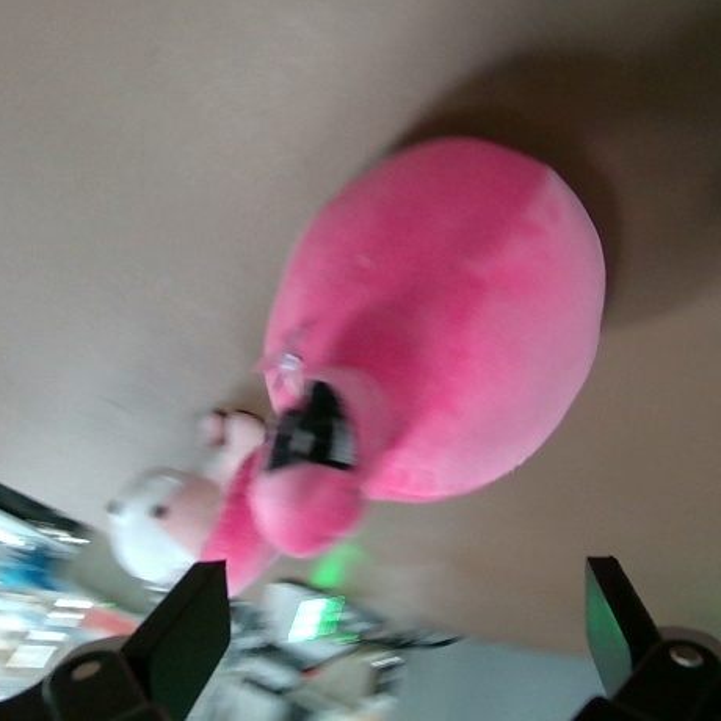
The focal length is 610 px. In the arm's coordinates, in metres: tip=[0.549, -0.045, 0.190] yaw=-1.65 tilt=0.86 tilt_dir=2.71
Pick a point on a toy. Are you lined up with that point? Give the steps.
Toy: pixel (438, 322)
Spot straight below the gripper: (522, 293)
Offset right in the picture ≈ -0.025 m
Offset up in the picture ≈ 0.000 m
Picture right, in the arm's axes = (cos(yaw), sin(yaw)) = (cos(-1.65), sin(-1.65)) = (-0.079, -0.997)
Picture up, in the arm's axes = (-sin(yaw), cos(yaw)) = (0.997, -0.079)
Move = offset right * picture right + offset up * picture up = -0.025 * (-0.079, -0.997) + 0.000 * (0.997, -0.079) = (0.002, 0.025) m
Goal = tip + move = (0.549, -0.045) + (0.002, 0.025) = (0.551, -0.020) m
Length of the move = sqrt(0.002^2 + 0.025^2) = 0.025 m
Lined up (within 0.02 m)? 0.025 >= 0.02, so no
